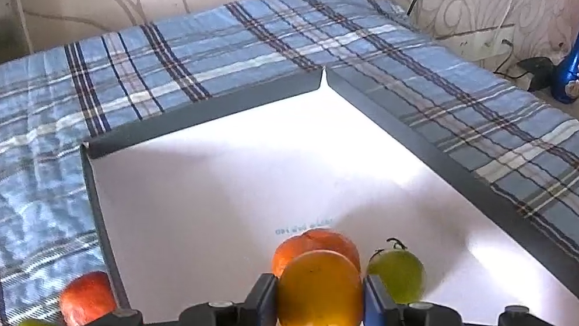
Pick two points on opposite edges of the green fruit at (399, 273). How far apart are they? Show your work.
True size: about 3.0 cm
Edges: (376, 250), (422, 296)
Apparent size = sqrt((422 - 376)^2 + (296 - 250)^2) = 65 px
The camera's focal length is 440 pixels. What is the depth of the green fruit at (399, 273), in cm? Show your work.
Distance from the camera = focal length * true size / apparent size = 440 * 3.0 / 65 = 20.3 cm
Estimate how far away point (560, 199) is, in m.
0.261
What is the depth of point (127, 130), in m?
0.247
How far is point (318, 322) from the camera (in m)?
0.135
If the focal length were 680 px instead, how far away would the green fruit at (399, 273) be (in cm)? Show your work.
Distance from the camera = focal length * true size / apparent size = 680 * 3.0 / 65 = 31.4 cm
